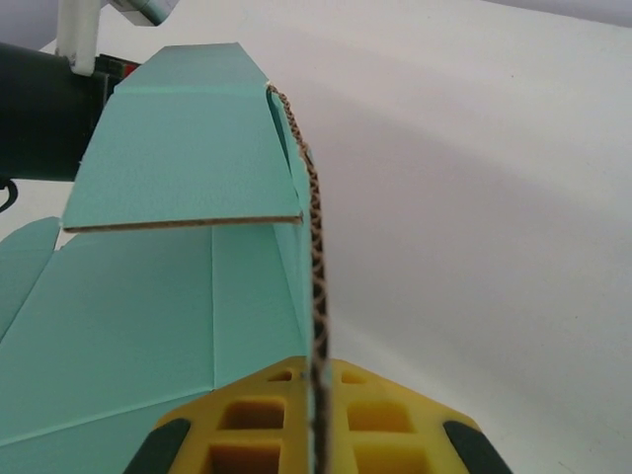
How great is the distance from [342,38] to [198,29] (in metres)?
0.21

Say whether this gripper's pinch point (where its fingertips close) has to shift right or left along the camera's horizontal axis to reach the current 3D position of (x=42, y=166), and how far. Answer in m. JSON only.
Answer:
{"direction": "left", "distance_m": 0.130}

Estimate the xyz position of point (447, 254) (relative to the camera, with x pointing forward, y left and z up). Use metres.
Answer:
(0.279, -0.094, -0.013)

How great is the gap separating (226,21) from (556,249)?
0.48 m

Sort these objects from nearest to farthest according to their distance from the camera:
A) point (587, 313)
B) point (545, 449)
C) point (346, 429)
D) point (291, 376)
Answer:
point (346, 429)
point (291, 376)
point (545, 449)
point (587, 313)

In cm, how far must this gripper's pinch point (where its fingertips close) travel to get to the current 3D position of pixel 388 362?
16.6

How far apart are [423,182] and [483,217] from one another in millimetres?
56

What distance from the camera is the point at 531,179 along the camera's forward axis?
29.9cm

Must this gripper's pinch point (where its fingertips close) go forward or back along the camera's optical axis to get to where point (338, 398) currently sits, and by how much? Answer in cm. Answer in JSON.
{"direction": "back", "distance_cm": 2.2}

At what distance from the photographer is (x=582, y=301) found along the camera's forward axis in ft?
0.80

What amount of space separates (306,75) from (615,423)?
389mm

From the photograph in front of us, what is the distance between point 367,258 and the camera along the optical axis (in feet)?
0.95

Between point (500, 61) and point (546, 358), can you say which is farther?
point (500, 61)

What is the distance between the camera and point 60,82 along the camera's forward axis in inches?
6.64

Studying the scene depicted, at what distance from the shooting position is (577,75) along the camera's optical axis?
13.67 inches

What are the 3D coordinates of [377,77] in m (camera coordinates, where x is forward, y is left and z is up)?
(0.396, -0.061, 0.164)

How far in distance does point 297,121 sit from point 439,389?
27.1 cm

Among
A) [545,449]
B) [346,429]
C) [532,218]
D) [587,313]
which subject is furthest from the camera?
[532,218]

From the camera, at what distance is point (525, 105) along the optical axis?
0.34 meters

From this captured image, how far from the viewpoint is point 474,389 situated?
229mm

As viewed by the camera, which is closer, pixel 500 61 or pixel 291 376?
pixel 291 376

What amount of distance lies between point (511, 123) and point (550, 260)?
13.3 centimetres

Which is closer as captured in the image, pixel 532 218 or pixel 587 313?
pixel 587 313

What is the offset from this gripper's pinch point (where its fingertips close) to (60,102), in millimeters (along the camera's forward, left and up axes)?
(75, 115, 95)

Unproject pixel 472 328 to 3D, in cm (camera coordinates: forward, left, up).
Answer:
(24.8, -10.0, -5.9)

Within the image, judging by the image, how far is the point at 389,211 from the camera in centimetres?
30.7

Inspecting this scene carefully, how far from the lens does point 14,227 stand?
37.2 centimetres
